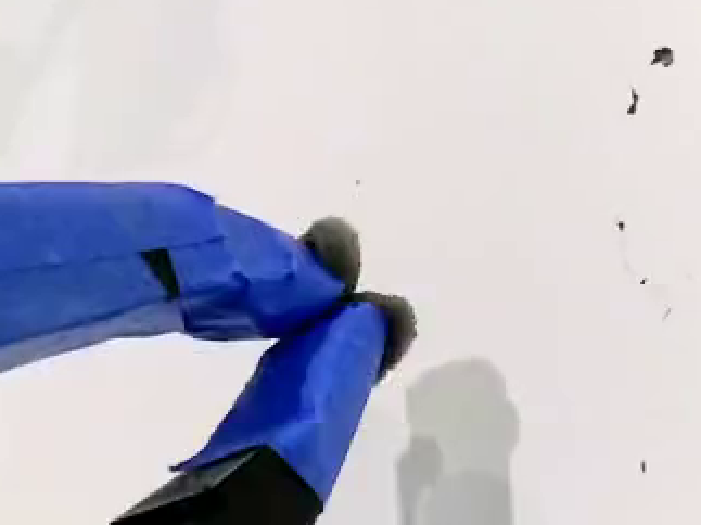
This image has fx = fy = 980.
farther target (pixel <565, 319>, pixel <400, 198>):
pixel <400, 198>
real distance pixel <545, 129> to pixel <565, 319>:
1.3 in
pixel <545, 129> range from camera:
6.1 in
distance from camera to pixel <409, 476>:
6.1 in
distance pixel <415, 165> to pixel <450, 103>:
0.5 in
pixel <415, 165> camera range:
6.8 in
